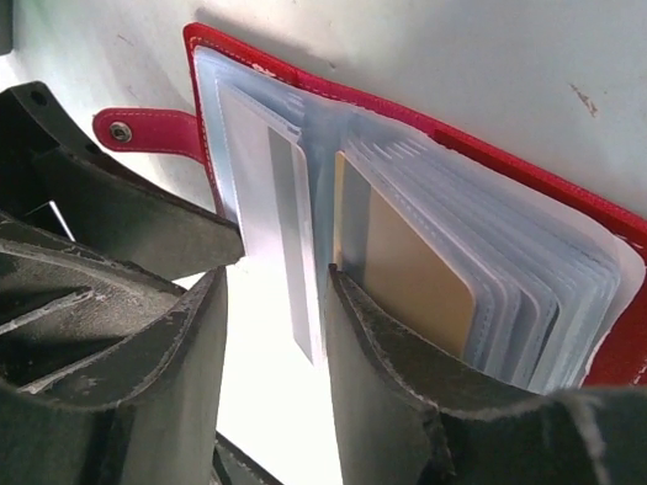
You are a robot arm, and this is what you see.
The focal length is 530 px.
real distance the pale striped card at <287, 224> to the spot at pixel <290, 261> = 0.016 meters
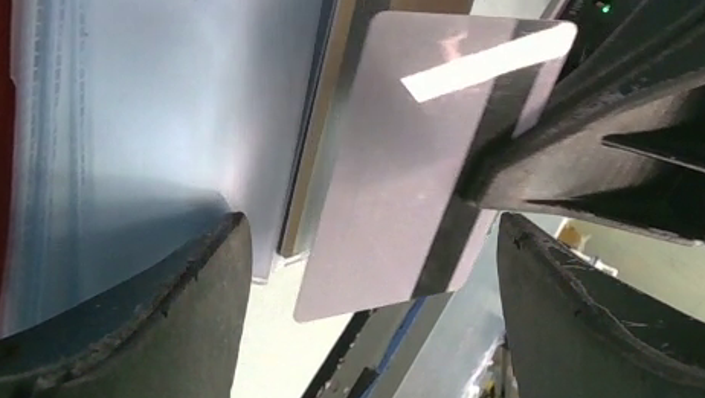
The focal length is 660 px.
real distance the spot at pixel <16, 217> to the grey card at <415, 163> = 0.085 meters
